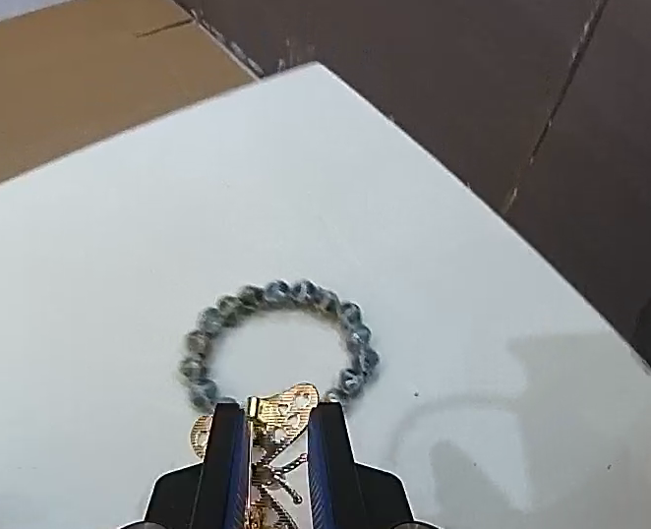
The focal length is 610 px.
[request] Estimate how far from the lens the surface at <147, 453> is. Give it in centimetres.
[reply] The surface at <147, 453> sits about 18.3 centimetres away.
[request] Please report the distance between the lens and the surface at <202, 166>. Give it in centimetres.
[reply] 26.3 centimetres from the camera.
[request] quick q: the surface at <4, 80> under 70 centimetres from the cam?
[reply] no
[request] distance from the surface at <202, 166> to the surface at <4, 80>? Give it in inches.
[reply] Somewhere around 35.9 inches.
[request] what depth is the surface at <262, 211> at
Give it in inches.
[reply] I'd estimate 9.9 inches.
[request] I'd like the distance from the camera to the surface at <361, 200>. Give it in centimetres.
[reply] 26.4 centimetres.
